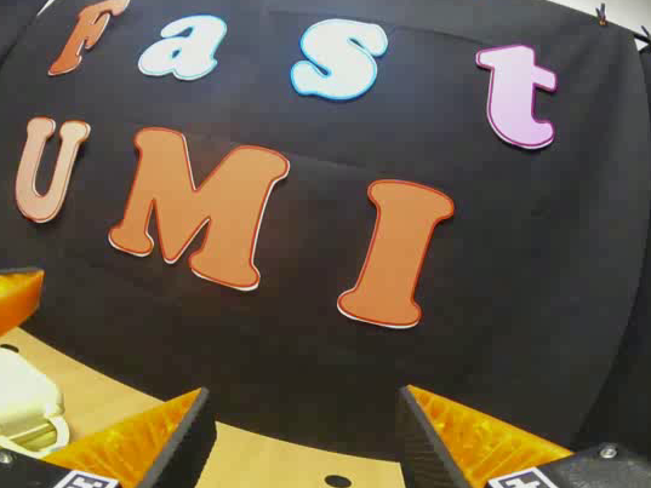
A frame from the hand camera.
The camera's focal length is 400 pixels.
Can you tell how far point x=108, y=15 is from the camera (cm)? 86.6 centimetres
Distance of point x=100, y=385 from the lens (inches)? 30.1 inches
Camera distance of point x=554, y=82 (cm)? 66.2 centimetres
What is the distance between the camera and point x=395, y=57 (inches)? 28.4 inches
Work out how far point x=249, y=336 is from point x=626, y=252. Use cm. 78.5 centimetres
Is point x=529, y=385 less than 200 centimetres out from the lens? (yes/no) yes
